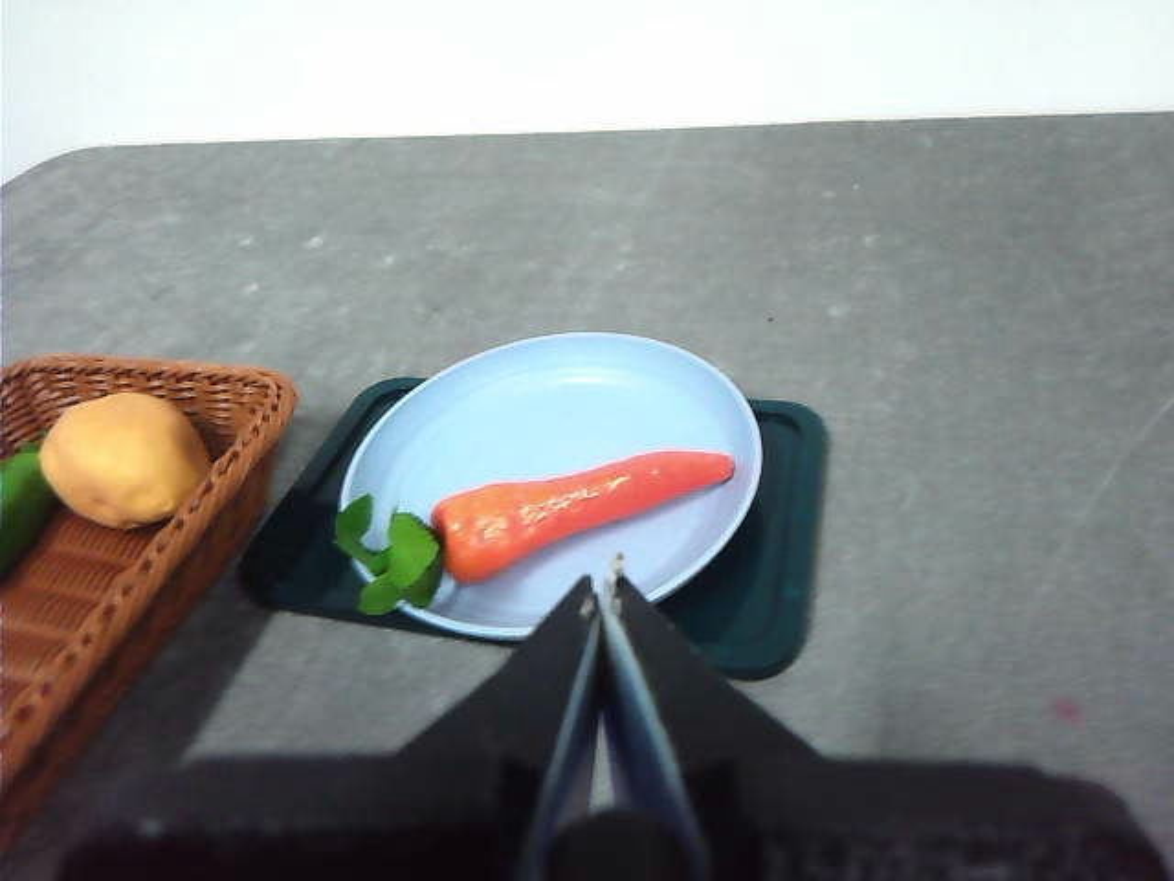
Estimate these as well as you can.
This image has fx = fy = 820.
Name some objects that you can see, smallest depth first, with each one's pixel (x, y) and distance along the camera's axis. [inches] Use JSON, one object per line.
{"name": "dark green tray", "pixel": [747, 610], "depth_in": 13.7}
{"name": "orange carrot", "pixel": [485, 529], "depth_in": 13.8}
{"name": "yellow potato", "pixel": [118, 459], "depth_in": 14.3}
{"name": "brown wicker basket", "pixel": [88, 606], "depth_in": 15.1}
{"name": "green cucumber", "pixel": [28, 501], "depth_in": 16.1}
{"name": "light blue plate", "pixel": [551, 406], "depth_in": 17.8}

